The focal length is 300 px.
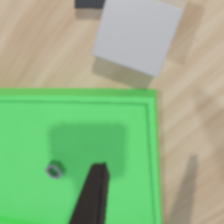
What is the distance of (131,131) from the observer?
241 mm

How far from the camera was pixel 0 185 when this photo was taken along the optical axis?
32.1 cm

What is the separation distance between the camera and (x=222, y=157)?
0.233 meters

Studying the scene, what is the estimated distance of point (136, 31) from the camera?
6.39 inches

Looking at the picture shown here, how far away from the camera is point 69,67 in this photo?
0.763 feet

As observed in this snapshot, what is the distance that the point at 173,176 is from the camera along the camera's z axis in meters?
0.255
